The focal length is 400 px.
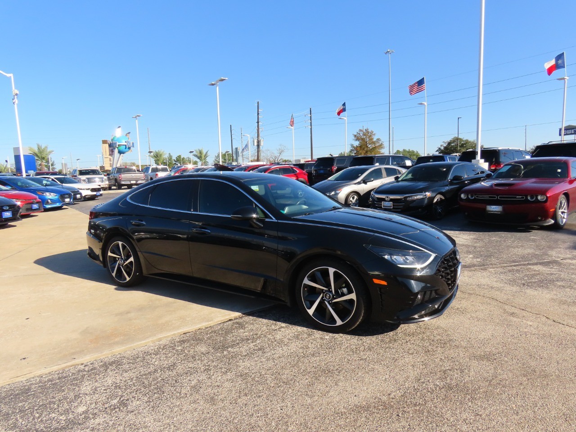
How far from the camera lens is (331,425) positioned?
2.43 metres

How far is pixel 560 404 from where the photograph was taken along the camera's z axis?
255 cm

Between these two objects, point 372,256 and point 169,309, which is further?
point 169,309

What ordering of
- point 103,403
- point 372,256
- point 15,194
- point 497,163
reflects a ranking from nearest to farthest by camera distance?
point 103,403 < point 372,256 < point 15,194 < point 497,163

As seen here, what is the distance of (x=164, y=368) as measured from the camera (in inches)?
125

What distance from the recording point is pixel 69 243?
8727 millimetres

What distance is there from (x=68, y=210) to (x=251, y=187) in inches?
564

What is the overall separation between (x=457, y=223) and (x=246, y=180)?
6.67m

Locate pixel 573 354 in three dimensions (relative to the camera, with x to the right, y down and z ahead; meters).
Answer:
(2.29, 1.11, 3.18)

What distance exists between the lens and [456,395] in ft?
8.84

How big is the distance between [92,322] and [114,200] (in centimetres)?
203

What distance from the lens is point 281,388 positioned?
2857mm

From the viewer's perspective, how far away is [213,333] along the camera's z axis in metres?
3.79

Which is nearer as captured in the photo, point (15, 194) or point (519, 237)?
point (519, 237)

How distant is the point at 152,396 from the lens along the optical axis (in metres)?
2.81

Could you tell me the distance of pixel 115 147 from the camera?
59156 millimetres

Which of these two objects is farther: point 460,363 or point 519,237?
point 519,237

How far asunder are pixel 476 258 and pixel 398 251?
3536 millimetres

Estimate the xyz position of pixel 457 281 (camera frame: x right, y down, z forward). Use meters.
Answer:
(1.64, 0.63, 3.82)

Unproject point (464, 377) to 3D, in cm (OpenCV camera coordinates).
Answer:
(130, 119, 291)

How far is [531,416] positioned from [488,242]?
18.0 feet

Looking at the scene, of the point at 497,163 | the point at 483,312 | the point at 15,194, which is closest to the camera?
the point at 483,312

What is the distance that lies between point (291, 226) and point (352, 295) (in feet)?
2.92
